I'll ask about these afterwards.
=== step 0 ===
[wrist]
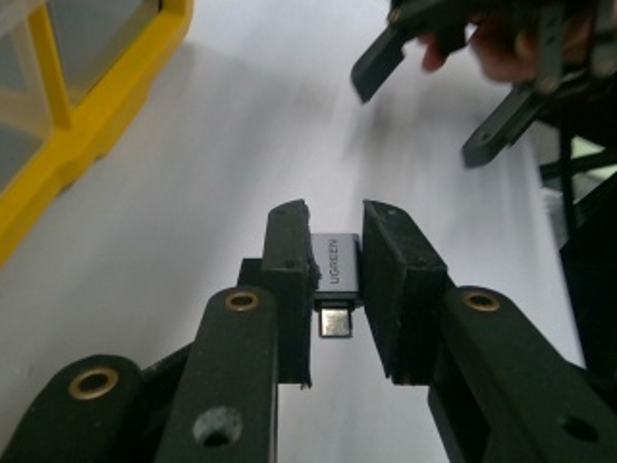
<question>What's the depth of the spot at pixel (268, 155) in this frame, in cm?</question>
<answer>24.7 cm.</answer>
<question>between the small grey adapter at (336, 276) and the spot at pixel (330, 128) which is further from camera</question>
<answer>The spot at pixel (330, 128).</answer>
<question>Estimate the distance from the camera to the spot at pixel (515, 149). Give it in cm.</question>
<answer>31.4 cm.</answer>
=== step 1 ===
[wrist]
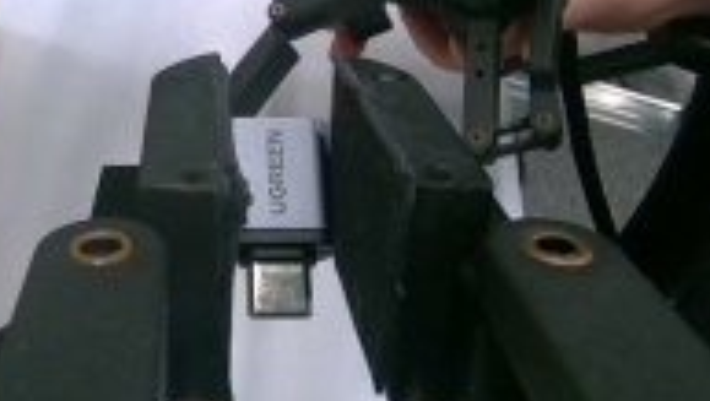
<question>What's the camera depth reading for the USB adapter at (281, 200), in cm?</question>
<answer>9.9 cm.</answer>
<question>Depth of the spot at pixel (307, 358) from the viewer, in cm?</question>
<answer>31.4 cm.</answer>
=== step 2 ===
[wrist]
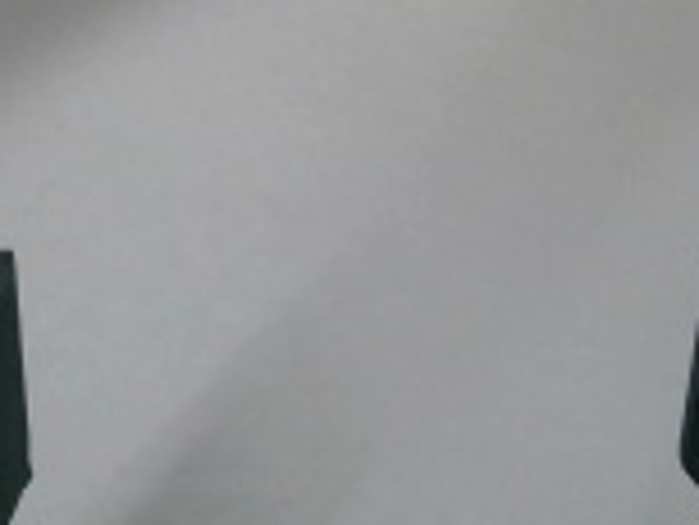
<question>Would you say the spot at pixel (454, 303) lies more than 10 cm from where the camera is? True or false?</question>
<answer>True.</answer>
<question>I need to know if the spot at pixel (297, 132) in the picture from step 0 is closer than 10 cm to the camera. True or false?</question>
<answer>False.</answer>
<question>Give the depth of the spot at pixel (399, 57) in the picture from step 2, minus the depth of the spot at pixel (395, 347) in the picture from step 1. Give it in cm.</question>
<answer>13.2 cm.</answer>
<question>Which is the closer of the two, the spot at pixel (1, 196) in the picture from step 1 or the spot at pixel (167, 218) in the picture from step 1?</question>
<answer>The spot at pixel (167, 218) in the picture from step 1.</answer>
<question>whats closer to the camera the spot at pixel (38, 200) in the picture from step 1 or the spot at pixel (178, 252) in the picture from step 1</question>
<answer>The spot at pixel (178, 252) in the picture from step 1.</answer>
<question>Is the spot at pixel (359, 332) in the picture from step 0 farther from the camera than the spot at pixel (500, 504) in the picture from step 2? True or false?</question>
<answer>True.</answer>
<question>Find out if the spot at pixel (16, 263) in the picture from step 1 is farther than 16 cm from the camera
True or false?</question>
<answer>True.</answer>
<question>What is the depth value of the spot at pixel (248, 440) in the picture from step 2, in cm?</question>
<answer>15.5 cm.</answer>
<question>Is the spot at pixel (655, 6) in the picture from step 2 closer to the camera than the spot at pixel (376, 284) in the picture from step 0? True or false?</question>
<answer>False.</answer>
